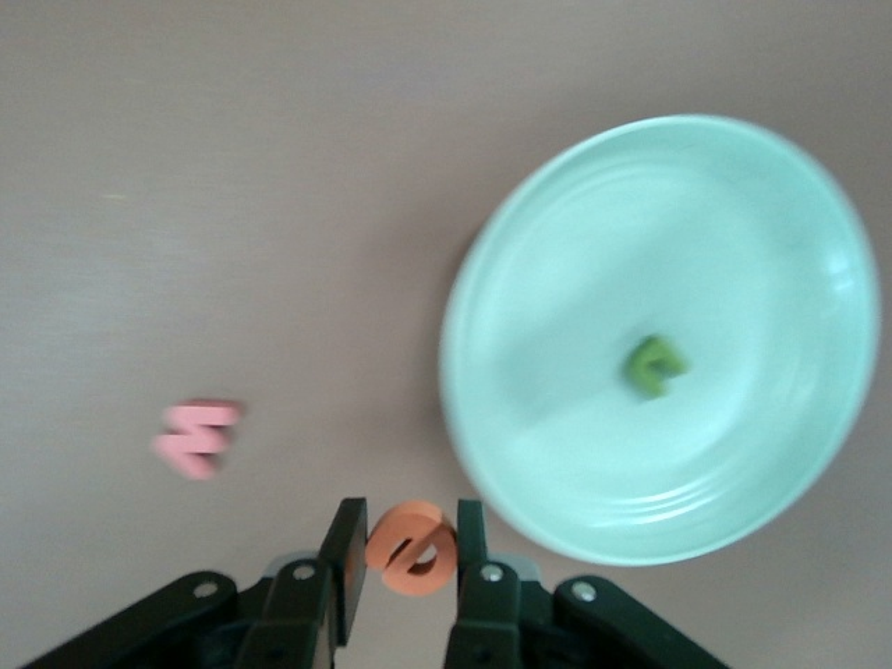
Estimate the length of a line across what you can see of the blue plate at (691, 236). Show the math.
Real size ~ 20.0 cm
Edges: (659, 119), (659, 562)
Size in the image = 562 - 119 = 443 px
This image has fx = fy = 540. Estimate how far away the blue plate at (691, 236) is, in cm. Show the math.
Distance = focal length * real size / size in the image = 540 * 20.0 / 443 = 24.4 cm
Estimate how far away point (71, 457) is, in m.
0.231
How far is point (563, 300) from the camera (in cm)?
24.2
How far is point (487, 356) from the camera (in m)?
0.237
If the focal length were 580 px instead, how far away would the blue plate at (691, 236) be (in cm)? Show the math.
Distance = focal length * real size / size in the image = 580 * 20.0 / 443 = 26.2 cm
